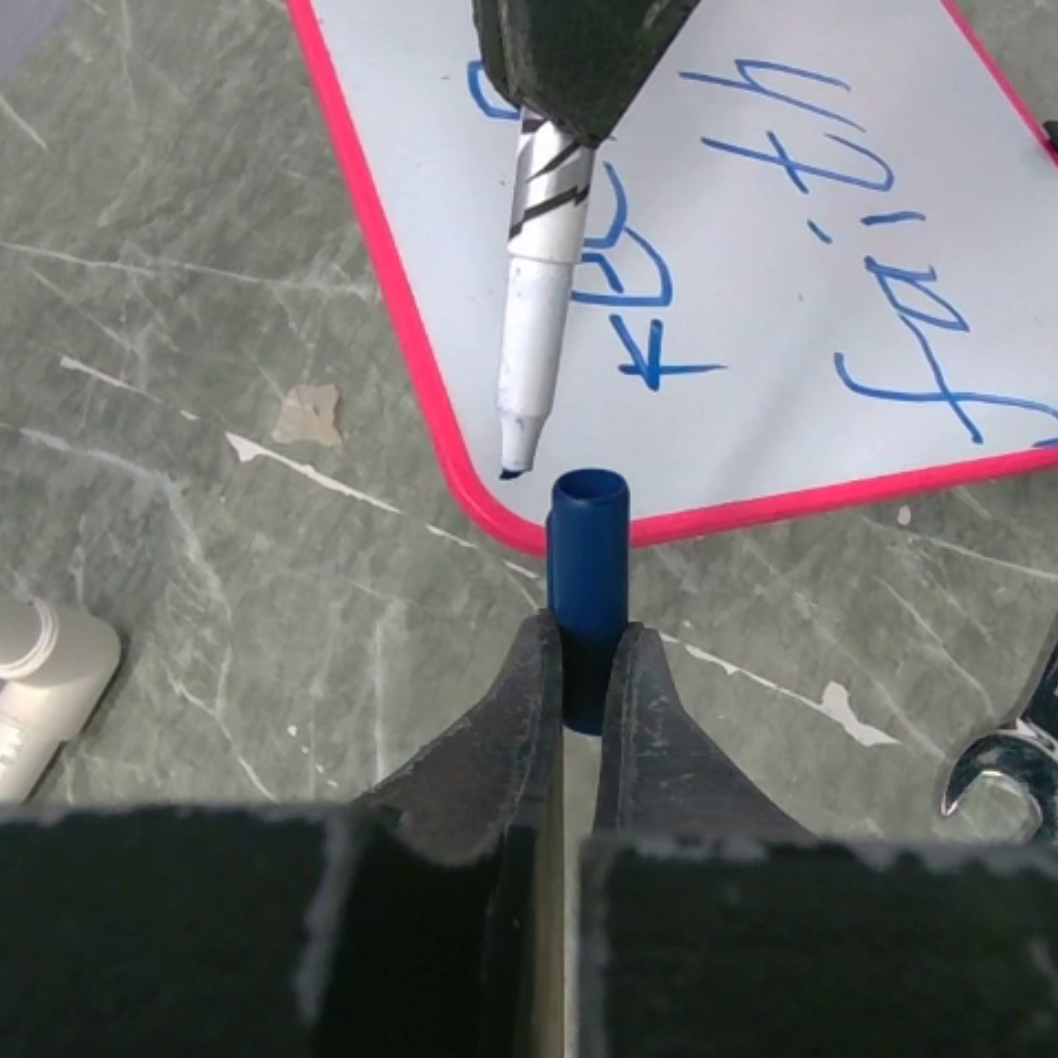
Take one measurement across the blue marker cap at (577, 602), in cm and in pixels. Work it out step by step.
Real size ≈ 1.1 cm
Opposite edges: (549, 602), (627, 602)
Size in pixels = 627 - 549 = 78 px
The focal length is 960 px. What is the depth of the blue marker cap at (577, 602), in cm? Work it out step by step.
Depth = focal length · real size / size in pixels = 960 · 1.1 / 78 = 13.5 cm
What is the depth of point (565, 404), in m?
0.233
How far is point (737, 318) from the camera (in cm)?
27.2
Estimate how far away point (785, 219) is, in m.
0.304
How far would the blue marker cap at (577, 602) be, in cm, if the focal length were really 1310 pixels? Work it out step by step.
Depth = focal length · real size / size in pixels = 1310 · 1.1 / 78 = 18.5 cm
